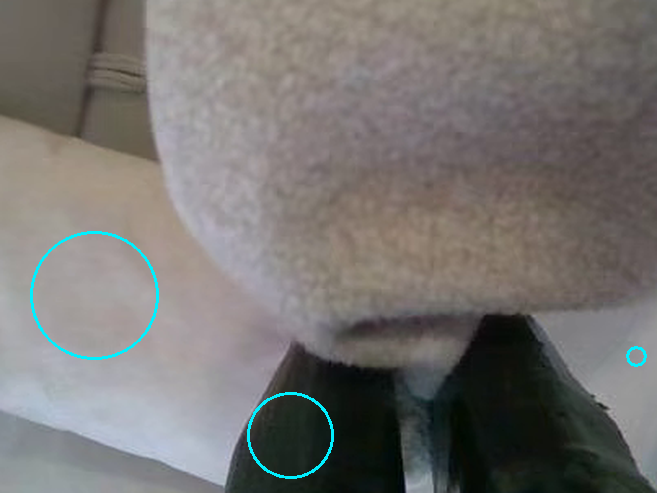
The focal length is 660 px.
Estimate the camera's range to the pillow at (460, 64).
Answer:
Roughly 5.3 centimeters.
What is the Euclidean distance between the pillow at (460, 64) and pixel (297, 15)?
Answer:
Roughly 1.4 centimeters.
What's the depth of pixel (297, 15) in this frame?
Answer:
Roughly 5.3 centimeters.
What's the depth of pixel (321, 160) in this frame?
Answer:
Roughly 5.6 centimeters.
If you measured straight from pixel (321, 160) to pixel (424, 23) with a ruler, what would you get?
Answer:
Roughly 1.4 centimeters.
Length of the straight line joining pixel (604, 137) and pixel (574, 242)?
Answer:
Roughly 1.0 centimeters.
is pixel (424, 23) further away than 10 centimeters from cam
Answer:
No.
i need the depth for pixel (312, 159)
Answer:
Roughly 5.6 centimeters.
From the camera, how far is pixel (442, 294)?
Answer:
Roughly 5.8 centimeters.
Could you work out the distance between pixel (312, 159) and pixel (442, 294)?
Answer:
Roughly 1.6 centimeters.
